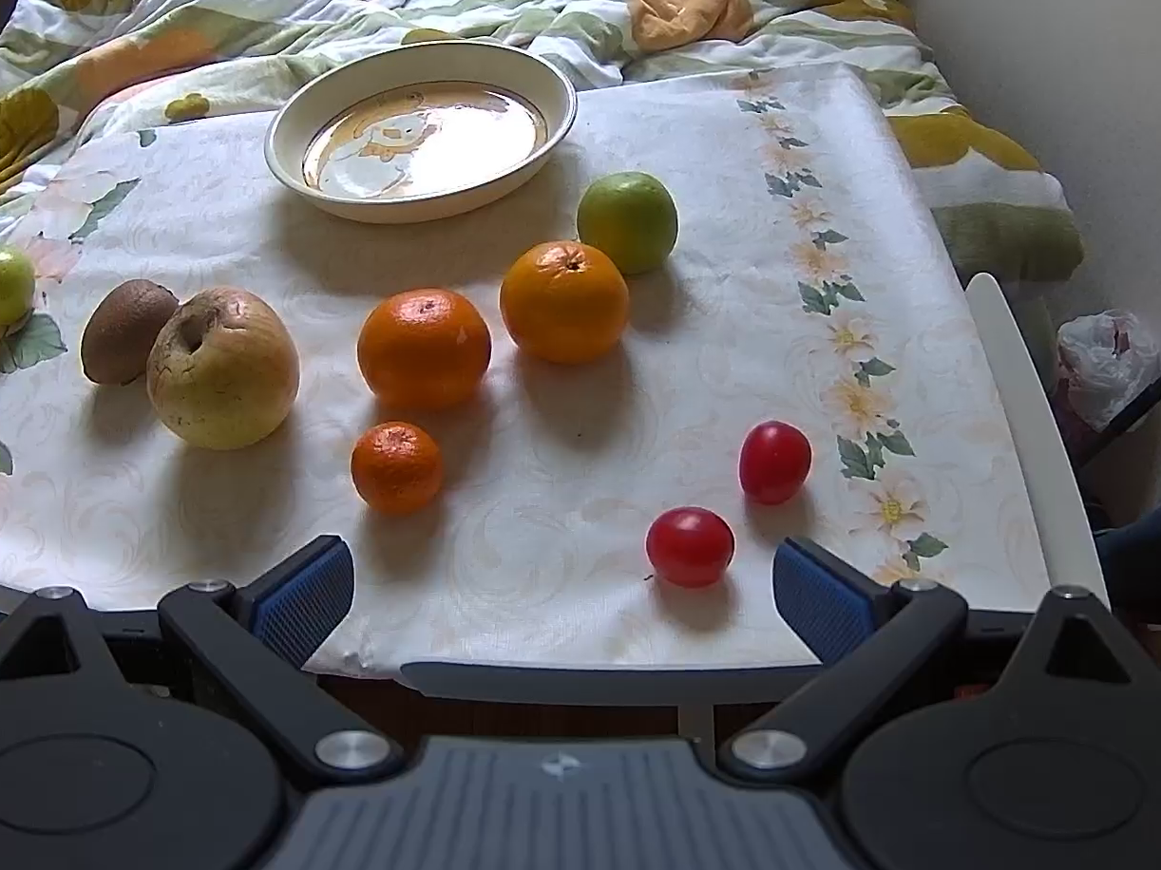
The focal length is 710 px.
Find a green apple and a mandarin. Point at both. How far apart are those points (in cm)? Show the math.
Green apple: at (624, 215), depth ~ 34.1 cm
Mandarin: at (424, 348), depth ~ 29.0 cm
Offset in the image plane ~ 11.1 cm
Depth offset = 34.1 - 29.0 = 5.1 cm
Total distance = sqrt(offset in the image plane**2 + depth offset**2) = sqrt(11.1**2 + 5.1**2) = 12.2 cm
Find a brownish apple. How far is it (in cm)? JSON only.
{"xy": [223, 365], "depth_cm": 26.4}
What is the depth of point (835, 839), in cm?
4.4
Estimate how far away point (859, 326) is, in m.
0.341
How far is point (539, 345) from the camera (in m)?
0.313
